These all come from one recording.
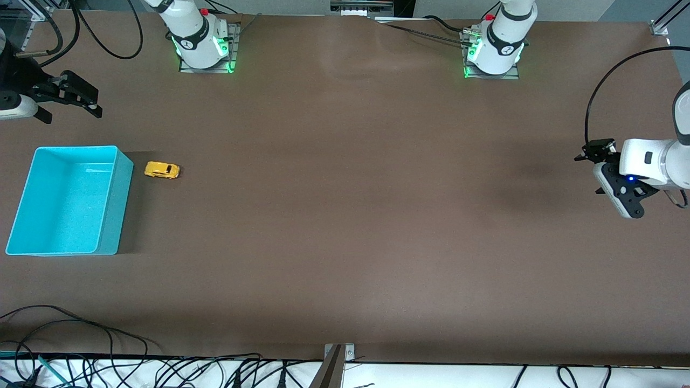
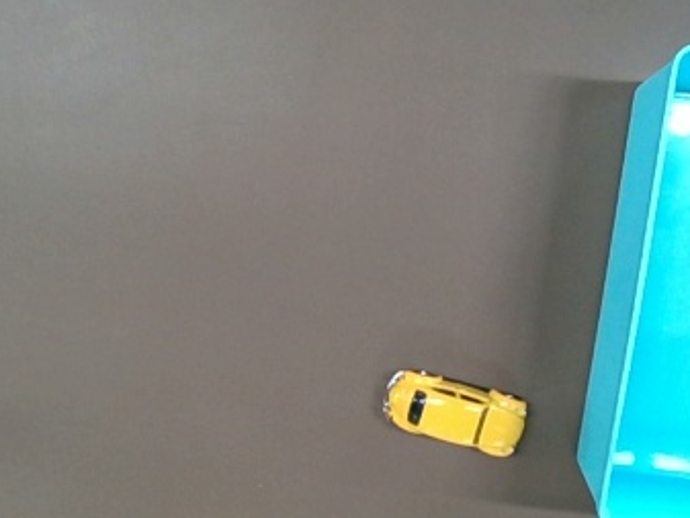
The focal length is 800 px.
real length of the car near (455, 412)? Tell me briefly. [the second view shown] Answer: I'd put the car near (455, 412) at 110mm.
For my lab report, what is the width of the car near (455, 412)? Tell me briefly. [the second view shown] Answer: About 46mm.
